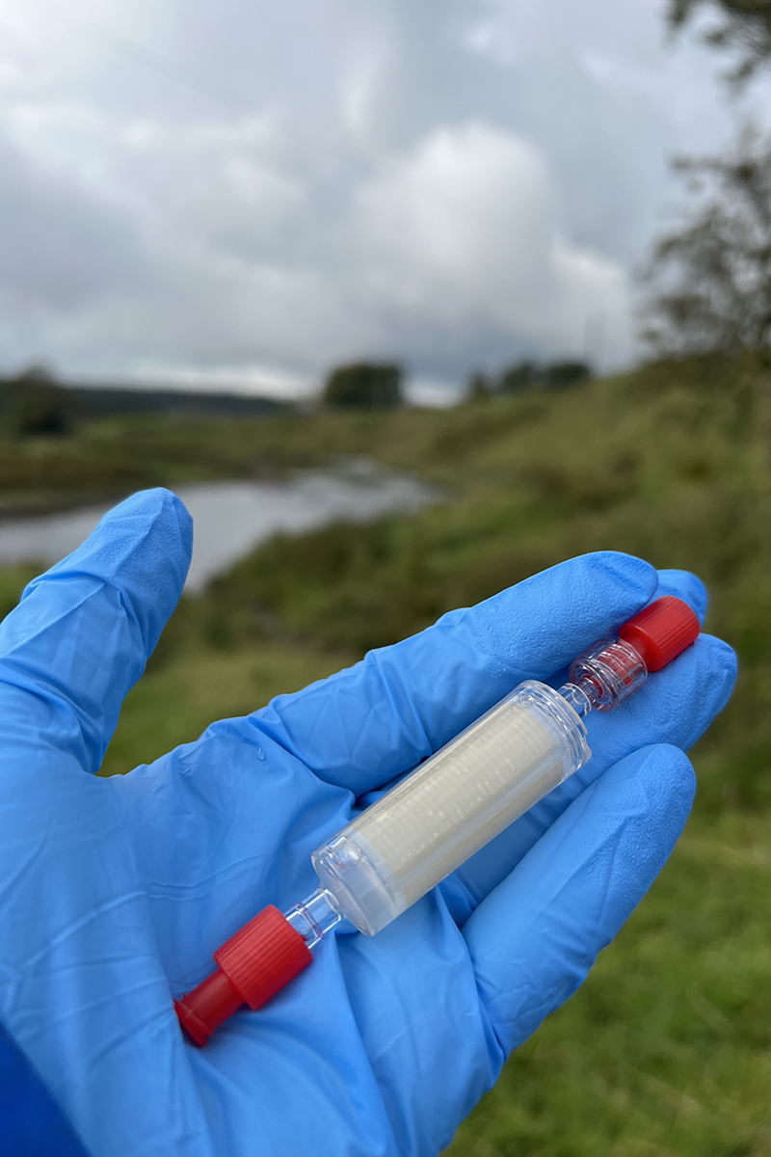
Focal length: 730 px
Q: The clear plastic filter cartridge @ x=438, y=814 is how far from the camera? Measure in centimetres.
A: About 11.6 centimetres.
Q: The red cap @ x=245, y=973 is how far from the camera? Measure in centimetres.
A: About 11.1 centimetres.
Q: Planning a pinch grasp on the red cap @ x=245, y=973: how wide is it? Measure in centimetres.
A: About 1.1 centimetres.
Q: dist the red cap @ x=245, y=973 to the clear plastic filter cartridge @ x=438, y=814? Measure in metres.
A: About 0.037 metres.
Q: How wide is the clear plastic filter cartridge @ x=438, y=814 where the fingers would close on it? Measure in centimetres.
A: About 1.6 centimetres.
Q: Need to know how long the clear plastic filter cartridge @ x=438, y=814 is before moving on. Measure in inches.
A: About 4.1 inches.
